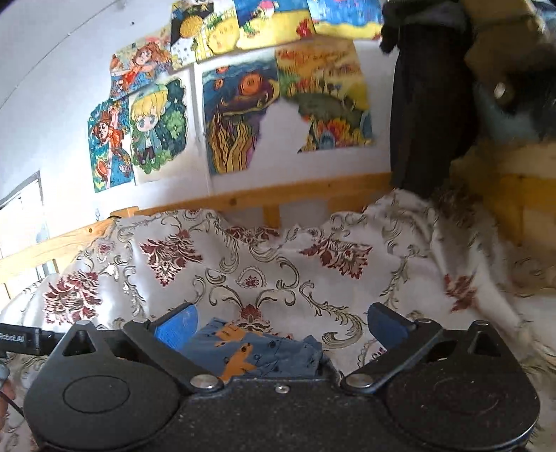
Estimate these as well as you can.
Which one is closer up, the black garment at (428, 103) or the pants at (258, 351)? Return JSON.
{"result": "pants"}
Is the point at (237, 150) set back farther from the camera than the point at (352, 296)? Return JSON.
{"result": true}
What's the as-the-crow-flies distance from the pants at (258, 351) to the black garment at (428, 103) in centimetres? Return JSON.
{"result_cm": 49.2}
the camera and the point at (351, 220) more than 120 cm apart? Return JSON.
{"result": false}
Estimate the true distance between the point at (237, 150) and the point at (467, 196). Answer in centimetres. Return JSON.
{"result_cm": 67.0}
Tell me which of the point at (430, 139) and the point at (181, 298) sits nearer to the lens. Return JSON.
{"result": "point at (430, 139)"}
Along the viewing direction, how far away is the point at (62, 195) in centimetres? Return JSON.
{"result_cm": 96.1}
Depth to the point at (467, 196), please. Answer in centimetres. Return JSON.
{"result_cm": 50.4}
